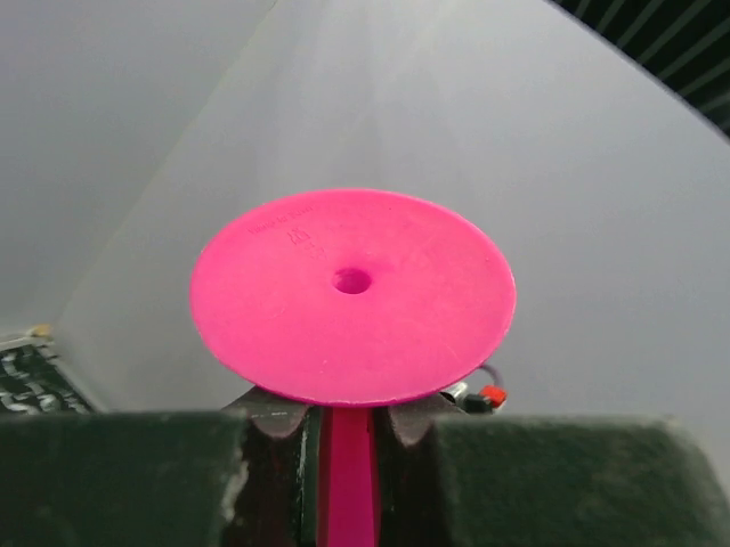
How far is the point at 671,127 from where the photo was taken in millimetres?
557

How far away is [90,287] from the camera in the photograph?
845mm

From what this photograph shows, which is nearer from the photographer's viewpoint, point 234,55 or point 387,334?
point 387,334

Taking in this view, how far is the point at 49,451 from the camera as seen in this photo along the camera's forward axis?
1.24 inches

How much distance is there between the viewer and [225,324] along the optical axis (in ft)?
0.312

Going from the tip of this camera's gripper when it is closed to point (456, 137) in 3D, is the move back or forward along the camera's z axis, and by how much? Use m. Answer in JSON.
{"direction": "forward", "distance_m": 0.482}

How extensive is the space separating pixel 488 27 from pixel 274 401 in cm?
67.2

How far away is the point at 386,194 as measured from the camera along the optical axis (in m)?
0.129

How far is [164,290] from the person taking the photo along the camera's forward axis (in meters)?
0.795

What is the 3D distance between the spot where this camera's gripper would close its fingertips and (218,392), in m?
0.695

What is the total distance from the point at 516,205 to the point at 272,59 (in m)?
0.444

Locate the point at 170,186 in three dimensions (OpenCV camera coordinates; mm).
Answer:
(-326, -158, 780)

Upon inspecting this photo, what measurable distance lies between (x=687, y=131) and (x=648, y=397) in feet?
1.154

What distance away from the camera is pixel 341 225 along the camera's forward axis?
12.0 centimetres

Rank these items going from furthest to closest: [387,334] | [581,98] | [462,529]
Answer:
[581,98] → [387,334] → [462,529]

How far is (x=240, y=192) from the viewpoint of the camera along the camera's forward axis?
739 mm

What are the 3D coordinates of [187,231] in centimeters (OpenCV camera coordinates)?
(-29.4, -7.8, 77.4)

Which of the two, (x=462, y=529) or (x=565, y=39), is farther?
(x=565, y=39)

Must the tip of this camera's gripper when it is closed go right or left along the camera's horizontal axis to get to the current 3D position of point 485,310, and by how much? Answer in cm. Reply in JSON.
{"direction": "right", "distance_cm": 3.0}

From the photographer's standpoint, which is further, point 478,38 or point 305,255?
point 478,38

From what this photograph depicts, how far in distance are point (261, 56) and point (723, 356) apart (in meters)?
0.796

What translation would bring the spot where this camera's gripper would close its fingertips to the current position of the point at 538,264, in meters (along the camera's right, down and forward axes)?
(0.255, -0.035, 0.469)

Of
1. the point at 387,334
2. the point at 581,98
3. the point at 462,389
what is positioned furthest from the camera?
the point at 581,98

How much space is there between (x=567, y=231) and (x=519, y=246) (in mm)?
65

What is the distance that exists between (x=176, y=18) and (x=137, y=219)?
1.162ft

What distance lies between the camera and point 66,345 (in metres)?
0.865

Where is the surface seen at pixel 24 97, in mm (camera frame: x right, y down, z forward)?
(-396, -214, 526)
